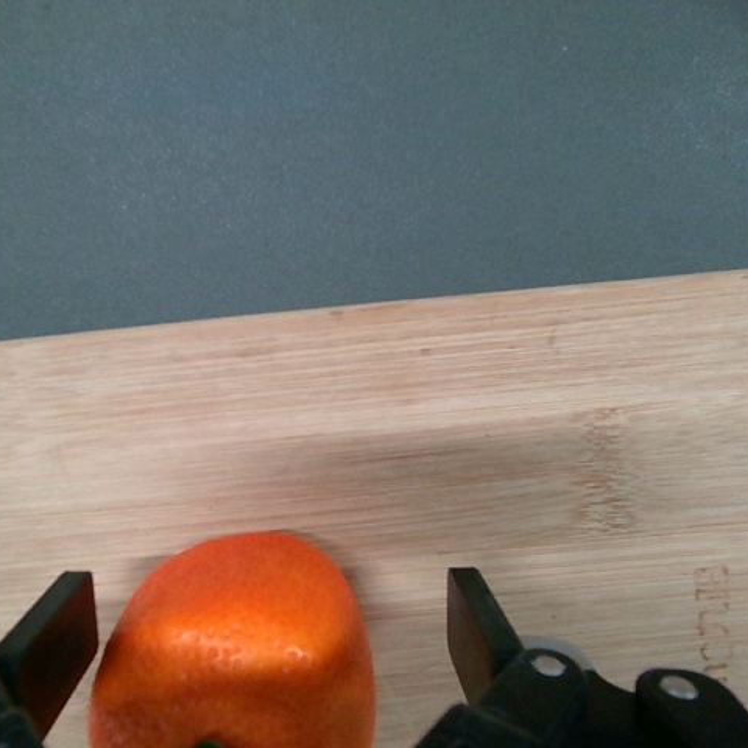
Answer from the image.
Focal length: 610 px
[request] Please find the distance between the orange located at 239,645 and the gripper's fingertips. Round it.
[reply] 4 cm.
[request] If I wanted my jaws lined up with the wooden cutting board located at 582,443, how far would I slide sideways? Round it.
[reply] Right: 9 cm.
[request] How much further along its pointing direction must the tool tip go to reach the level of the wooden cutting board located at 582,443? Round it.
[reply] 1 cm.
